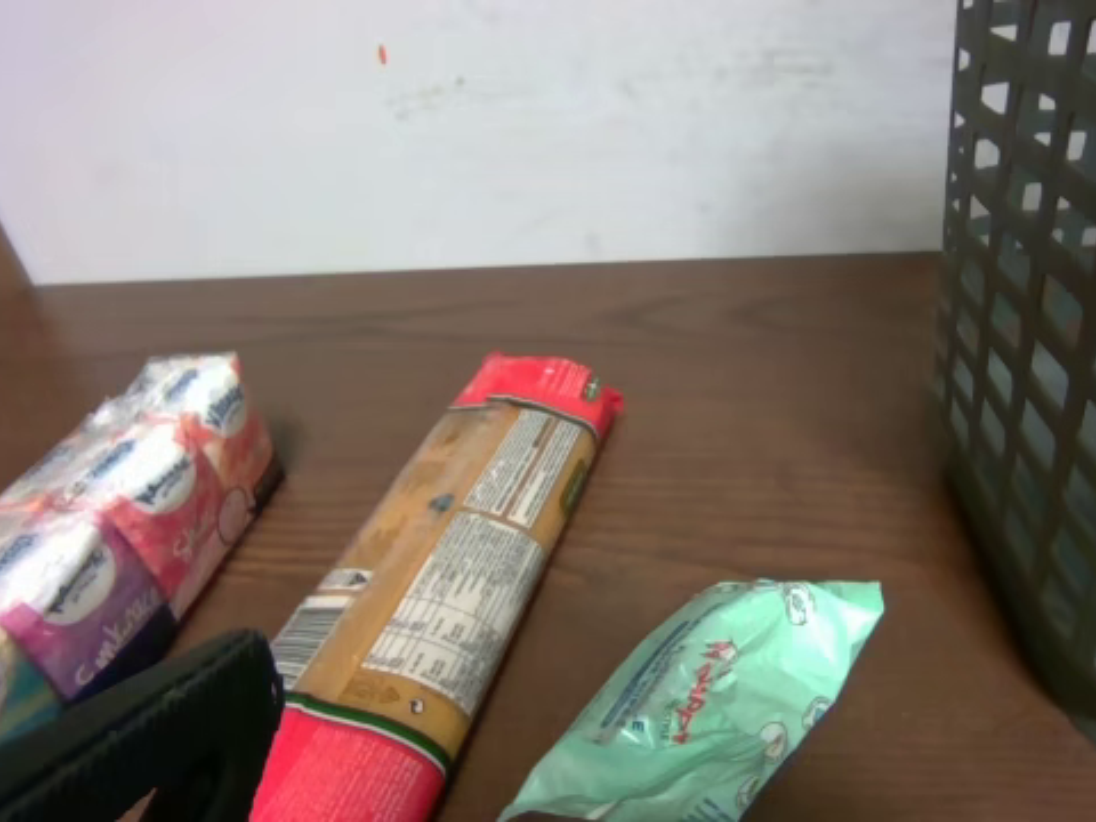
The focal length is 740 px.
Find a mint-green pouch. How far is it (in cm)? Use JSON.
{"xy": [711, 699], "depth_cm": 22.3}
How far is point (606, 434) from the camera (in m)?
0.417
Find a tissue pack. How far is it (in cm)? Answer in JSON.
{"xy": [55, 569], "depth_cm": 25.8}
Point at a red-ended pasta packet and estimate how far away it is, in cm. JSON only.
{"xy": [457, 581], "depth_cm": 29.1}
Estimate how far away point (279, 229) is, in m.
0.609
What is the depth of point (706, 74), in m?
0.532
